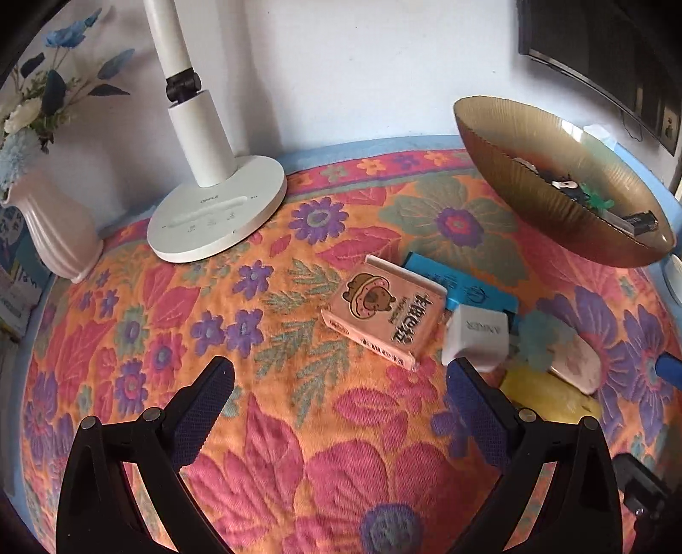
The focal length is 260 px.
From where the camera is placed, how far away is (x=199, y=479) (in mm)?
99

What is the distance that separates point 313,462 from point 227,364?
0.207 ft

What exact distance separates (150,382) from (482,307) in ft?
0.710

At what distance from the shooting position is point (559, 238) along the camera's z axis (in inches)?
5.52

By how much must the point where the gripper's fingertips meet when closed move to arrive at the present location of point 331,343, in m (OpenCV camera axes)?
(-0.004, -0.002, 0.014)

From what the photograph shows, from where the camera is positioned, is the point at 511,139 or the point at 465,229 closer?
the point at 465,229

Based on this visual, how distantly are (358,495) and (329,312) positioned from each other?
0.313 feet

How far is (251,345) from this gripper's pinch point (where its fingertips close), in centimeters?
5.4

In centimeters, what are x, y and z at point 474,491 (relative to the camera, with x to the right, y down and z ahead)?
(6.6, 10.1, 8.5)

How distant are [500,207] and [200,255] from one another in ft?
0.867

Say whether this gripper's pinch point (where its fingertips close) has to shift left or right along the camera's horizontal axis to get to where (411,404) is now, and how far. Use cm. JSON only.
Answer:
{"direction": "right", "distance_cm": 3.7}

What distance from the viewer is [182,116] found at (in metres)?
0.175

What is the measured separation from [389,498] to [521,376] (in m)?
0.089

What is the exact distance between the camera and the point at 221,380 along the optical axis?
0.095 meters

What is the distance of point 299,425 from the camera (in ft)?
0.387

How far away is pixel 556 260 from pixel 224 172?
325 mm

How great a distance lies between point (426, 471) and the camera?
0.317ft

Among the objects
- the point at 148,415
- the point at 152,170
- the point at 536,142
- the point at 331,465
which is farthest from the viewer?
the point at 152,170

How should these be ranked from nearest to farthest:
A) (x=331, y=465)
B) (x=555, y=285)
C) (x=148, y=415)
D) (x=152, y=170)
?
(x=148, y=415) < (x=331, y=465) < (x=555, y=285) < (x=152, y=170)

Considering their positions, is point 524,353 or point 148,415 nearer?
point 148,415

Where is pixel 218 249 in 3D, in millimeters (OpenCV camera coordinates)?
(-96, -29, 194)

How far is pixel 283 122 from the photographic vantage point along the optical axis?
28.4 centimetres

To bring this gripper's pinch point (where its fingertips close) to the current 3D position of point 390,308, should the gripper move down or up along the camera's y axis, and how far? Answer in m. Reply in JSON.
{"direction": "up", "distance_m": 0.022}

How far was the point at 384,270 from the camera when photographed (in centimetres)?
14.7

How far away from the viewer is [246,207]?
0.685 ft

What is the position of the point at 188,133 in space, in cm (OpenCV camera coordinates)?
(-14.4, -14.5, 19.1)

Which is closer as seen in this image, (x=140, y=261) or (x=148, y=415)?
(x=148, y=415)
